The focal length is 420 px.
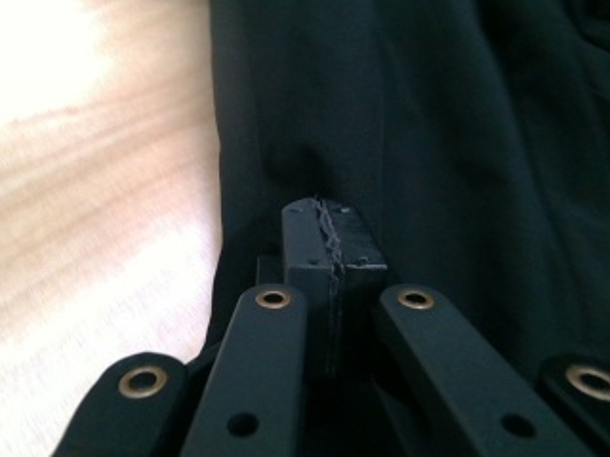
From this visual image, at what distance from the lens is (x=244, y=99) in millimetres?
127

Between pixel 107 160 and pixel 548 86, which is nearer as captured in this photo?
pixel 107 160

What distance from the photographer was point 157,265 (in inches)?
4.31

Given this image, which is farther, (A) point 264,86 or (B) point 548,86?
(B) point 548,86

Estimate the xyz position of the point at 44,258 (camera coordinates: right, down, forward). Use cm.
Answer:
(-6.8, 0.8, 10.3)

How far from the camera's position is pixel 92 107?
0.413 feet

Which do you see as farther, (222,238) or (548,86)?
(548,86)

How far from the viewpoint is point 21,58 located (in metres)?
0.128

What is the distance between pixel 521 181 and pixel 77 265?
0.442 feet

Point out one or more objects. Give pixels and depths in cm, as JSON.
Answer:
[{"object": "cloth", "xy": [447, 143], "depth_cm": 14.8}]

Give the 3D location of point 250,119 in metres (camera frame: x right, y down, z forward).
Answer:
(-0.017, -0.033, 0.124)

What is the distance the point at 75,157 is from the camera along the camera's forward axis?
117mm

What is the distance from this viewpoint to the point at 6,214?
105mm

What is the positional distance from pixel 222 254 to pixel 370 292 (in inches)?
1.65

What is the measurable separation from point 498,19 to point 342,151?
131 mm

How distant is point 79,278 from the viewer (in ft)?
0.337

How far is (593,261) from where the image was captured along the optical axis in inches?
5.57
